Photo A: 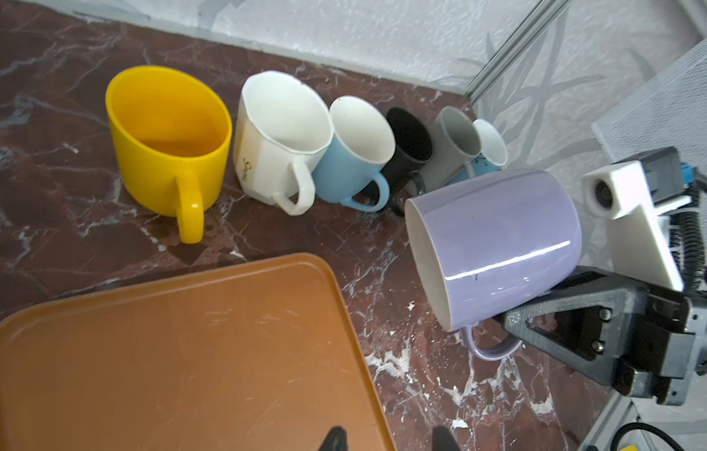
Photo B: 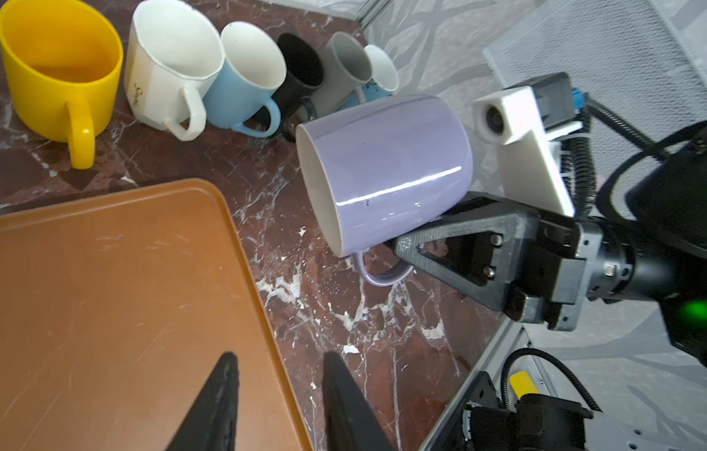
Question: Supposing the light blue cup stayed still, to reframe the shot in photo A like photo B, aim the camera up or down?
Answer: Down

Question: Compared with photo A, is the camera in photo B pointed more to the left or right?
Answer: Right

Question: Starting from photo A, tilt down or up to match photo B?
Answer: Down

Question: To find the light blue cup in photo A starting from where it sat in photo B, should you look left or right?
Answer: Right

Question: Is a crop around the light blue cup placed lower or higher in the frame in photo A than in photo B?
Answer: Lower

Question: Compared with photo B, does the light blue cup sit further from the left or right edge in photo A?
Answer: Left

